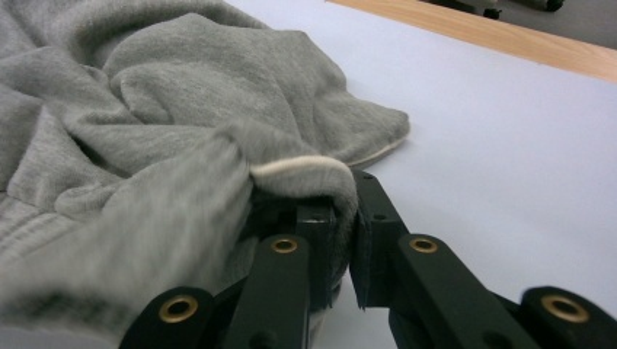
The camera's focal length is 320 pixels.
- What depth does the camera see the surface at (603, 210) at?
A: 17.3 centimeters
B: 32.3 centimeters
- A
- What depth does the camera see the surface at (377, 301) at?
A: 8.2 centimeters
B: 14.7 centimeters
- A
- What depth does the camera see the surface at (431, 39) at?
A: 15.2 centimeters
B: 27.4 centimeters
- B
- What depth does the camera see the surface at (505, 134) at?
A: 20.8 centimeters
B: 33.4 centimeters
C: 12.9 centimeters
D: 53.7 centimeters
- A
- What depth does the camera see the surface at (549, 138) at?
A: 29.6 centimeters
B: 20.5 centimeters
- B
- What depth does the camera see the surface at (331, 31) at?
A: 14.5 centimeters
B: 28.4 centimeters
- B
- Please give distance of the surface at (431, 39) from the surface at (603, 210).
A: 75.5 centimeters
B: 29.0 centimeters
C: 46.8 centimeters
D: 17.9 centimeters
- D
- Please report the distance between the lens and the surface at (553, 320).
A: 5.1 centimeters
B: 2.7 centimeters
- A
